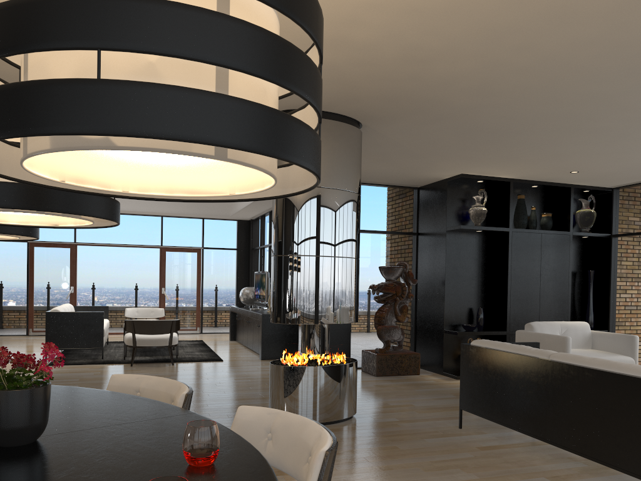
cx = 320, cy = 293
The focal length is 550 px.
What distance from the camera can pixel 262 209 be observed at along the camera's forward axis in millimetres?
11309

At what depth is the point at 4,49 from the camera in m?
0.66

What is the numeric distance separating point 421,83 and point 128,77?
3.74 meters

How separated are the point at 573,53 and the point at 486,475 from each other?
278 cm

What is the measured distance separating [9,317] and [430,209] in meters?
9.23

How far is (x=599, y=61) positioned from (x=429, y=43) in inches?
46.2

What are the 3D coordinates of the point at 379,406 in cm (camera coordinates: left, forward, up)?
(-60, 568, -116)

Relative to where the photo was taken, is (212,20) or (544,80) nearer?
(212,20)

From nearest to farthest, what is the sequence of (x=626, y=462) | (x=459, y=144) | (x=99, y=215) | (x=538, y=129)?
1. (x=99, y=215)
2. (x=626, y=462)
3. (x=538, y=129)
4. (x=459, y=144)

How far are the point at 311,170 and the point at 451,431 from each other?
14.2 feet

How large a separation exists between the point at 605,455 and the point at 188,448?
2897mm

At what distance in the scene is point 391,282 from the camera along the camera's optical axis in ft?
25.3

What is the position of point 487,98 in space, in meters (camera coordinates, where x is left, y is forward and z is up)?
(-1.32, 4.36, 1.54)

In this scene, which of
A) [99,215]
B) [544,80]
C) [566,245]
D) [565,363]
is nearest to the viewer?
[99,215]

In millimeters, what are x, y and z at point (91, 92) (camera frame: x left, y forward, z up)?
(262, 633, 230)

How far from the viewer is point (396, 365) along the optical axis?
7564 millimetres

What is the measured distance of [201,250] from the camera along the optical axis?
42.9 ft

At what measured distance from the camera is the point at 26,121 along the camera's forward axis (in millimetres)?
644

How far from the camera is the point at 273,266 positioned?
487 cm

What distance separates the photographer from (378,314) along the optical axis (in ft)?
25.3

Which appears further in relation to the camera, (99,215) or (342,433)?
(342,433)

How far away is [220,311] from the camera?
43.5 ft

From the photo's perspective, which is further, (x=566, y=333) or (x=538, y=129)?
(x=566, y=333)
